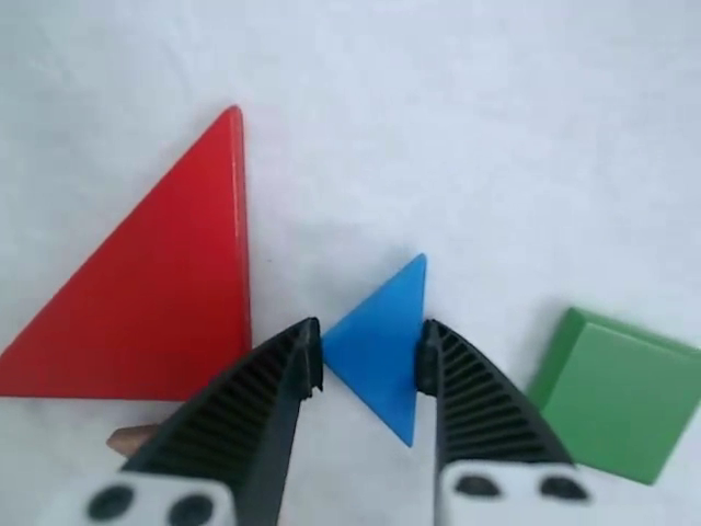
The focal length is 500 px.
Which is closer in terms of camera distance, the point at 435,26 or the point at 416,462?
the point at 435,26

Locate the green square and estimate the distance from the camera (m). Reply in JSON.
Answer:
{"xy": [613, 393], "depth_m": 0.118}

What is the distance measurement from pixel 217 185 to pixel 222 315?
0.102ft

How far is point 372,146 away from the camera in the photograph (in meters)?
0.114

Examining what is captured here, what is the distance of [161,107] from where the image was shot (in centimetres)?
11.4

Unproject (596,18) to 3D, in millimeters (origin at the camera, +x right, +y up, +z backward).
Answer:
(52, 49, -104)

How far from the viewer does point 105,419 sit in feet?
0.459

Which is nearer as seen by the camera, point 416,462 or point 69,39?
point 69,39

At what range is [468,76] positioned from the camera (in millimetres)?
109

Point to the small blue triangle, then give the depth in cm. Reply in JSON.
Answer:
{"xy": [383, 328], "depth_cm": 11.4}

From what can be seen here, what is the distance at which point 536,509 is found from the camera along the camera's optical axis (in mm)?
71

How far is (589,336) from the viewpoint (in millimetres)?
115

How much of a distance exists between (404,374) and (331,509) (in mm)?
56

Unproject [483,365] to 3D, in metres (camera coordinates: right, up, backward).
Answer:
(0.029, -0.023, -0.104)

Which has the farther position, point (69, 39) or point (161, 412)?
point (161, 412)

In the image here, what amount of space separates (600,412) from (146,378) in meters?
0.111

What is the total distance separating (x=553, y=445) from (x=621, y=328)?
1.78 inches

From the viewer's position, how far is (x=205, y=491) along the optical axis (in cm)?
7.4

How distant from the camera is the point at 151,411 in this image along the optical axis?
0.138 m

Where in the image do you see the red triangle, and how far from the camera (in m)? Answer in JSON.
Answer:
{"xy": [153, 308], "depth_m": 0.120}
